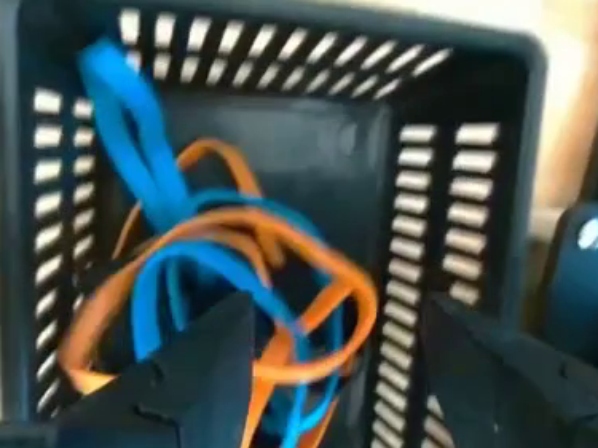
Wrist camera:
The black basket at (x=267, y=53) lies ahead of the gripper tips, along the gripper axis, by 3.3 cm.
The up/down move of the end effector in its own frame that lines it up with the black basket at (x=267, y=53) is 5.1 cm up.
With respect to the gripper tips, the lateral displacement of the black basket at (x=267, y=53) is 1.8 cm left.
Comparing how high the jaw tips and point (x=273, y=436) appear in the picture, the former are higher.
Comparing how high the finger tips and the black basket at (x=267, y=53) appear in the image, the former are lower.
